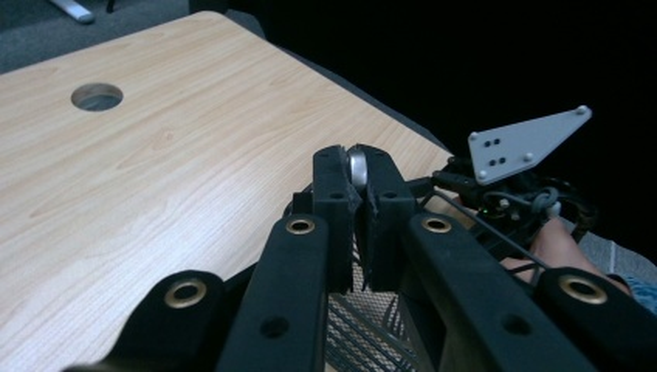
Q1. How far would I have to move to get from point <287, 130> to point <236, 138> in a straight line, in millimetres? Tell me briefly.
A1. The actual distance between point <287, 130> and point <236, 138> is close to 62 millimetres.

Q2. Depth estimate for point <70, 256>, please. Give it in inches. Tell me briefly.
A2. The estimated depth of point <70, 256> from the camera is 10.4 inches.

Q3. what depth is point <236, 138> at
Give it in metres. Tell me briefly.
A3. Point <236, 138> sits 0.384 metres from the camera.

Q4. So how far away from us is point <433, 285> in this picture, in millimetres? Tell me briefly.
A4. Point <433, 285> sits 66 millimetres from the camera.

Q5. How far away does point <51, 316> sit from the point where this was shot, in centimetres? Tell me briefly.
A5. From the viewpoint of this photo, point <51, 316> is 23.8 centimetres away.

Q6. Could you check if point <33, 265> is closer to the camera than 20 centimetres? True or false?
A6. false

